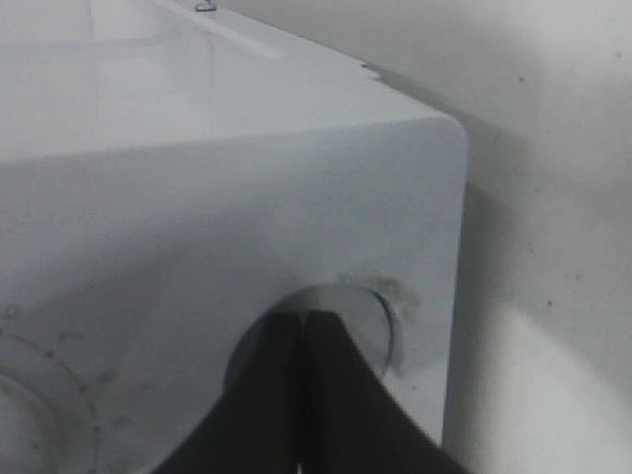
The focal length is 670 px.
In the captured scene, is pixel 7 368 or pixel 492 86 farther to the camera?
pixel 492 86

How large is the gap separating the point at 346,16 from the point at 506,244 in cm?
9.2

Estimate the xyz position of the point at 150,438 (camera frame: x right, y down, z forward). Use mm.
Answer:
(-28, 34, 116)

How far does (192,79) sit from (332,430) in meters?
0.094

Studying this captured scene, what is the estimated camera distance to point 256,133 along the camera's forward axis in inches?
4.37

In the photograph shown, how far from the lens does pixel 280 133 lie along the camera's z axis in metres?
0.111

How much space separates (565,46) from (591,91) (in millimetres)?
10

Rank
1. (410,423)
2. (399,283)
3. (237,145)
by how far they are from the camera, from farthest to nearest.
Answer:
1. (399,283)
2. (237,145)
3. (410,423)

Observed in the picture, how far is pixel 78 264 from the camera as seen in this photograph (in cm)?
10.2

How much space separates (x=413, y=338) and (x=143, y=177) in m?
0.063

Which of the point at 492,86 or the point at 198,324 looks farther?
the point at 492,86

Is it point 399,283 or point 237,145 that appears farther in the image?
point 399,283

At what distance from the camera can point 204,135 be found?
0.355 ft

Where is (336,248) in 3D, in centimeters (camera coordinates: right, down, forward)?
(0.4, 0.2, 12.1)

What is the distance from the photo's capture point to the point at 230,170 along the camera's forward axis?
0.354ft

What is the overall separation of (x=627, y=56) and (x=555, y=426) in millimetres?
71

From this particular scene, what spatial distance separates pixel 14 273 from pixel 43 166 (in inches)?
0.65

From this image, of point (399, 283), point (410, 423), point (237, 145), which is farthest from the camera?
point (399, 283)

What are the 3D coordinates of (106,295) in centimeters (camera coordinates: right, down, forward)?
(-3.3, 0.9, 10.5)

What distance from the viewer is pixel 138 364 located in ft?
0.365

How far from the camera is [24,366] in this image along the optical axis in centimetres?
10.2

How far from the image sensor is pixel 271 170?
11.1 cm

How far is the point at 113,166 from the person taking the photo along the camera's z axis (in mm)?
101
